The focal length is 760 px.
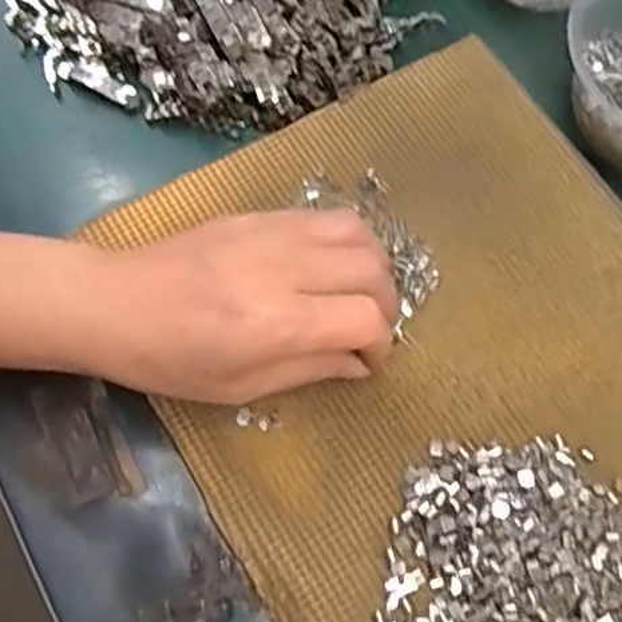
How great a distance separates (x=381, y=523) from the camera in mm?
336

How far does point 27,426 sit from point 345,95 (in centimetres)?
23.9

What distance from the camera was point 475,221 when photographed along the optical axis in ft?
1.297

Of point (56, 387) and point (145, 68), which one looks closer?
point (56, 387)

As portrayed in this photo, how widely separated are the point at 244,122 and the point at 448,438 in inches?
8.06

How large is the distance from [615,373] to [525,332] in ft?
0.159

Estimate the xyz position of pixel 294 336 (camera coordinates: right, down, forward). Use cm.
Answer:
(-0.6, 1.0, 29.2)

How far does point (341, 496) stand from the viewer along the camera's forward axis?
0.341 metres

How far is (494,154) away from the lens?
0.411 m

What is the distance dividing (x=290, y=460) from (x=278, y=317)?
3.43 inches

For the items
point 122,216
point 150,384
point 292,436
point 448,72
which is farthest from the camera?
point 448,72

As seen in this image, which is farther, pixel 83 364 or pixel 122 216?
pixel 122 216

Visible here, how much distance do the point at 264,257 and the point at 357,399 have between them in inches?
3.84

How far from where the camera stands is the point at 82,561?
1.078 feet

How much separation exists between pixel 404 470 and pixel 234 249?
129mm

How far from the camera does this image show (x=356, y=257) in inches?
12.19

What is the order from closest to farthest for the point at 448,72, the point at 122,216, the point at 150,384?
the point at 150,384, the point at 122,216, the point at 448,72

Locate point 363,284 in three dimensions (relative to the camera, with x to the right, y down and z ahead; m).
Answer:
(0.021, -0.011, 0.306)

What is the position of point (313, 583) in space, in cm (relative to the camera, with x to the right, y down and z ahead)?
(0.1, 11.7, 32.6)

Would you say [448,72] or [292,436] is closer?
[292,436]

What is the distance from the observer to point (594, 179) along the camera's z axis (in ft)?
1.341

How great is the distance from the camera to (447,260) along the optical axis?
38.7 cm

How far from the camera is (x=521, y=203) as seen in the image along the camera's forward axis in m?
0.400
